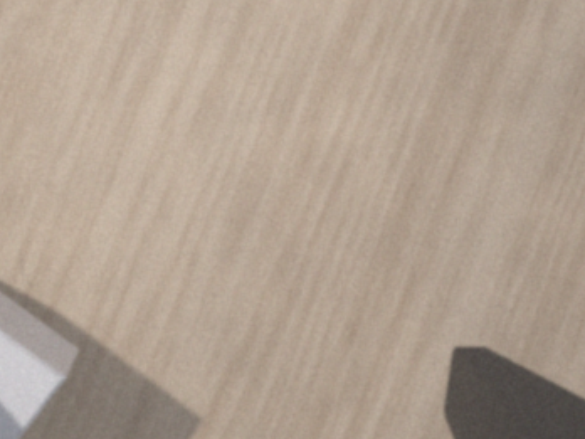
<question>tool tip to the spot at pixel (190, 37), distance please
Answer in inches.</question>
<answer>around 4.5 in</answer>
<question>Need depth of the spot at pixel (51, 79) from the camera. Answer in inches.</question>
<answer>around 7.9 in</answer>
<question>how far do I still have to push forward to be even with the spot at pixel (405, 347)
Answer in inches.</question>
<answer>around 2.9 in</answer>
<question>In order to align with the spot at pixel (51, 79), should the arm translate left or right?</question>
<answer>left</answer>
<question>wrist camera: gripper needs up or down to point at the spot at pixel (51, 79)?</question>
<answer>up</answer>
